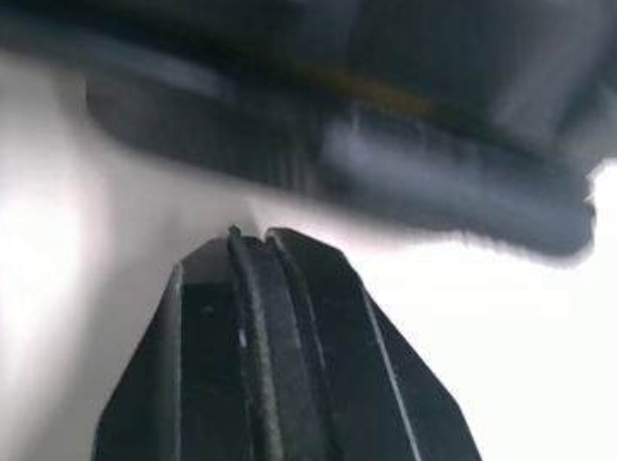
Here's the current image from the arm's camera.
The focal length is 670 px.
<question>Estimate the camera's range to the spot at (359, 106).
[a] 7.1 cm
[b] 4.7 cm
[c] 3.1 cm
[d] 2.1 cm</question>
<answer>a</answer>
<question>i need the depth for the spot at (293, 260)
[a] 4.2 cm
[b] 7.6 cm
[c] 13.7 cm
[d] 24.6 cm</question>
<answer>b</answer>
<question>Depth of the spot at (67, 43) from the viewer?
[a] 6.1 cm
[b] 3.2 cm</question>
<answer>a</answer>
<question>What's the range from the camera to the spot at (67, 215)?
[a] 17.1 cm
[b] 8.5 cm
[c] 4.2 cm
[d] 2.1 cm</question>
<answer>b</answer>
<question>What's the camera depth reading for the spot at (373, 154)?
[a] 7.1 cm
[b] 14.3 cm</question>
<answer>a</answer>
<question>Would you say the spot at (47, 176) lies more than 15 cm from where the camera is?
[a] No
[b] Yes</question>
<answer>a</answer>
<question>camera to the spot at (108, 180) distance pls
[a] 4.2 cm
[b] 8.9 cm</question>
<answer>b</answer>
